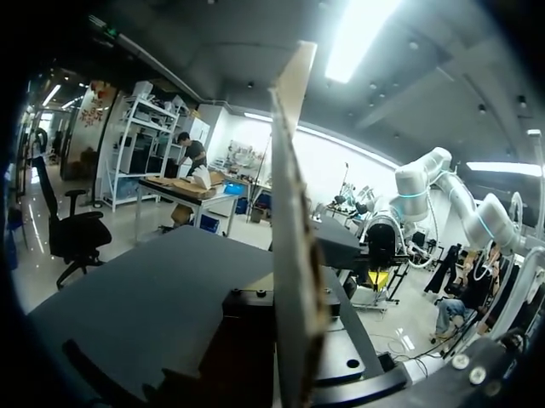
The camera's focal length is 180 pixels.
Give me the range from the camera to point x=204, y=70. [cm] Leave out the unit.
282

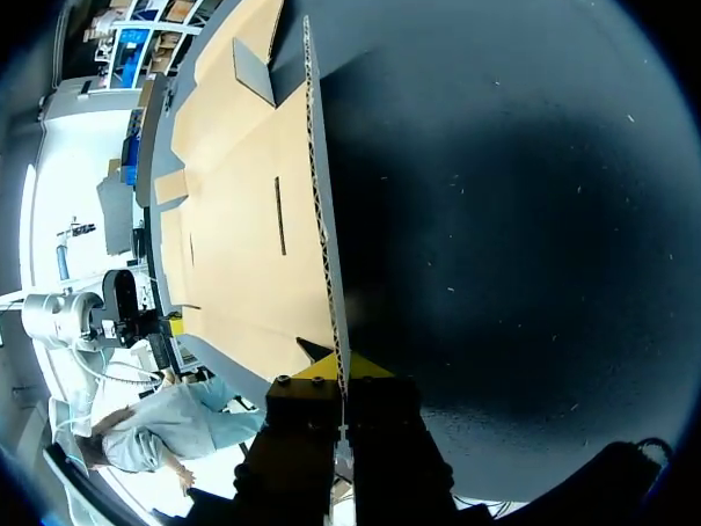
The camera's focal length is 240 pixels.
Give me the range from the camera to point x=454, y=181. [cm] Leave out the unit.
7

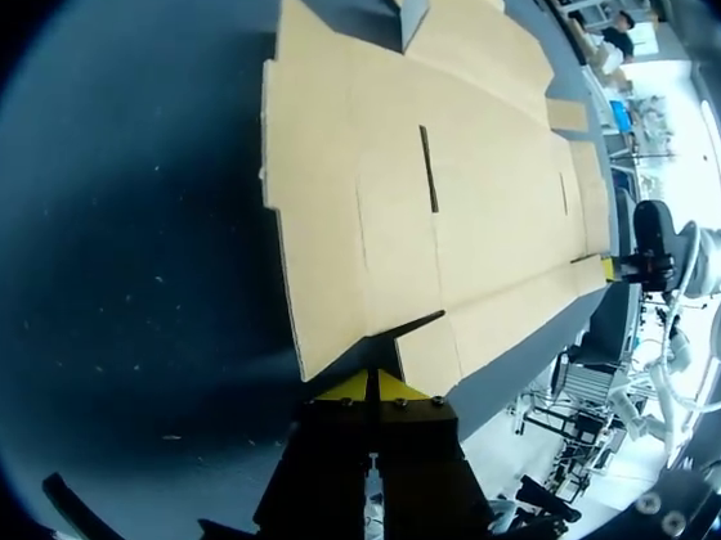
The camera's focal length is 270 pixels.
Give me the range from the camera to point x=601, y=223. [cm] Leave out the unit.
22

